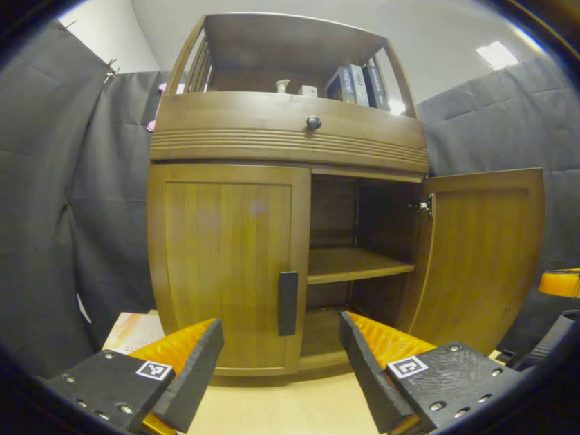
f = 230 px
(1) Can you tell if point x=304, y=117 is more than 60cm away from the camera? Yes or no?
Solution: No
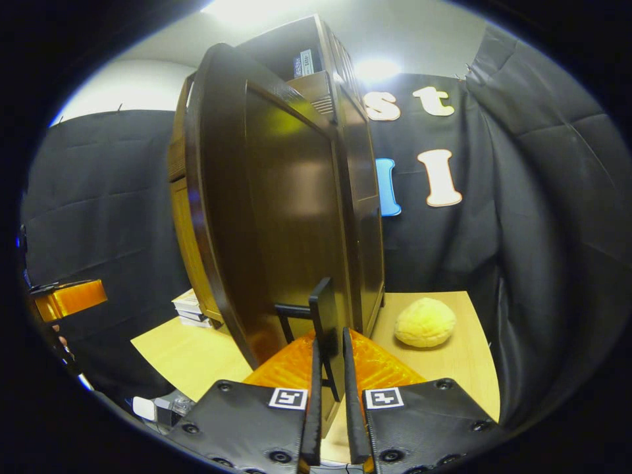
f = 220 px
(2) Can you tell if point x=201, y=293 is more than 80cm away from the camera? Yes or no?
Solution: No
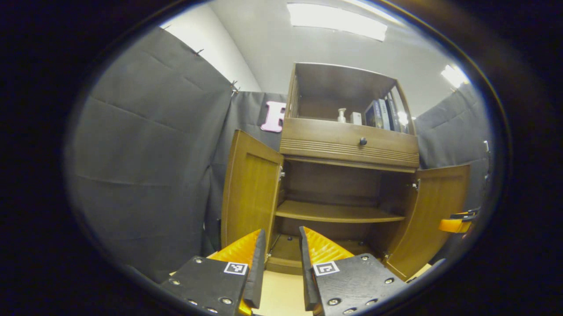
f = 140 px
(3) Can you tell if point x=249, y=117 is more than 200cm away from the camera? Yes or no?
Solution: No
